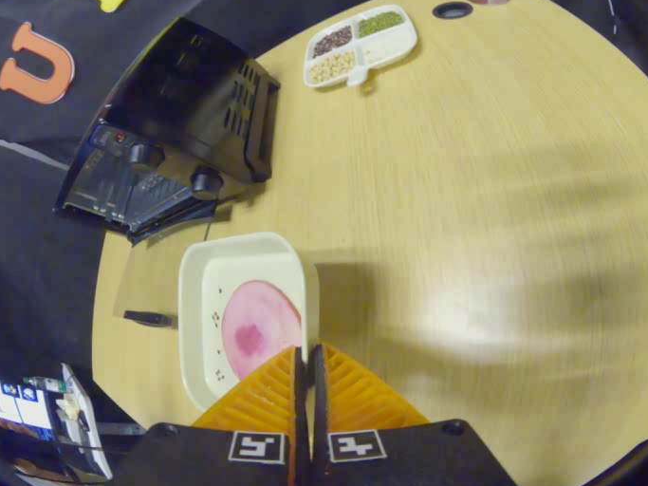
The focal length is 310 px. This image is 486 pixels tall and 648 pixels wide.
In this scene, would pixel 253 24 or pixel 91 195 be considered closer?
pixel 91 195

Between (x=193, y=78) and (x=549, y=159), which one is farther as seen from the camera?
(x=193, y=78)

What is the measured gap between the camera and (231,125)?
313 mm

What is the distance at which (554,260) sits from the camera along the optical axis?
16.4cm

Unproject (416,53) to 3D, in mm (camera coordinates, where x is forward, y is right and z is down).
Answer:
(275, 112, -243)

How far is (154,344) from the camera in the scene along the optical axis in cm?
44.2

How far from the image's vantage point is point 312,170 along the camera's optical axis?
12.59 inches

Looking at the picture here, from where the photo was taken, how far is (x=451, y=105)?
0.788ft

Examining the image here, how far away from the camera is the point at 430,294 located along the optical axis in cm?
21.3

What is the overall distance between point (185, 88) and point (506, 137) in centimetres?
31.6

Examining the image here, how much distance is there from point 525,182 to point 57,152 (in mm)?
1278

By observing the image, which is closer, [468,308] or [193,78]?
[468,308]

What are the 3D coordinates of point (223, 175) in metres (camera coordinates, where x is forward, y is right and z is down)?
(0.303, -0.105, -0.081)

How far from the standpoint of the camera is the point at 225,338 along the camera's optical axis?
195mm

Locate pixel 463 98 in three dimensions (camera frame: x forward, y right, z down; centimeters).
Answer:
(23.4, 13.3, -15.0)

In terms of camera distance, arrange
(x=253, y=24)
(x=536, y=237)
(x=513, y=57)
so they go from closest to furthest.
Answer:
1. (x=536, y=237)
2. (x=513, y=57)
3. (x=253, y=24)

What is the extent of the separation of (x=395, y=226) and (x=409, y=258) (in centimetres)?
3.4

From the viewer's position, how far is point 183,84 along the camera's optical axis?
0.858 ft

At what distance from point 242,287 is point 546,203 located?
0.22m

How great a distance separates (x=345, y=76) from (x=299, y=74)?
12.7cm

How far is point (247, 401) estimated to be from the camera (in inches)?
3.82

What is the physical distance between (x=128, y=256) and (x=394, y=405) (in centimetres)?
68.1

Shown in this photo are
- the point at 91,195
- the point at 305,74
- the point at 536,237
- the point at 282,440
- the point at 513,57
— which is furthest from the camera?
the point at 91,195
